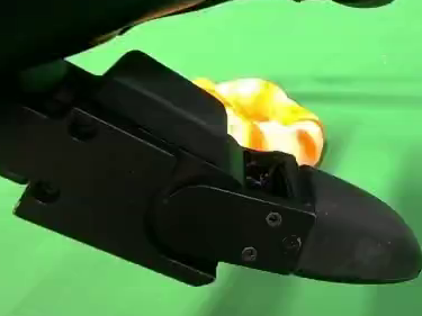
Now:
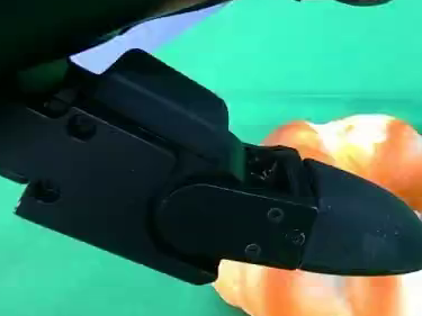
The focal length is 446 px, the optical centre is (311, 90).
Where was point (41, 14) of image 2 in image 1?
on the gripper
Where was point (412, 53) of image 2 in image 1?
[283, 56]
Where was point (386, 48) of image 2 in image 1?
[264, 54]
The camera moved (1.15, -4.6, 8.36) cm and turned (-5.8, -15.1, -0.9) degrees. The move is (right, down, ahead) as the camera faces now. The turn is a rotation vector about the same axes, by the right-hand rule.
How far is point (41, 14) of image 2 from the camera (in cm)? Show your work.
Same point in image 1: it moves with the camera, so can't triangulate
Depth ≈ 5.8 cm
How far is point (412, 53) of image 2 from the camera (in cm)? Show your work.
Same point in image 1: (283, 56)
Lens distortion: small
With the camera's turn undone = (283, 56) rotated by (5.8, 15.1, 0.9) degrees = (403, 9)
Parallax in y = 9 - 53 = -44 px
Pixels from centre = 9 - 90 = -81 px
Depth = (focal length * move down - pixels from centre * move ahead) / parallax = (446 * (-4.6) - (-81) * 8.36) / (-44) = (-2051.6 - (-677.16)) / (-44) = -1374.44 / (-44) = 31.2 cm
